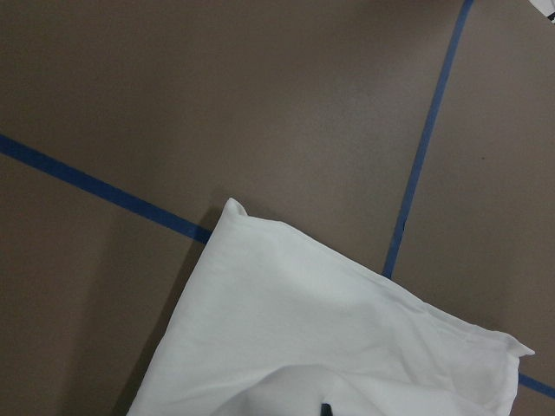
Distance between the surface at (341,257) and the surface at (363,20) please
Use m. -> about 0.21 metres
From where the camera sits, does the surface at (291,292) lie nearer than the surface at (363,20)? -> yes
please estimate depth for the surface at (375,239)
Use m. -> about 0.34 metres
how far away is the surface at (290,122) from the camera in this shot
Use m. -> about 0.32 metres
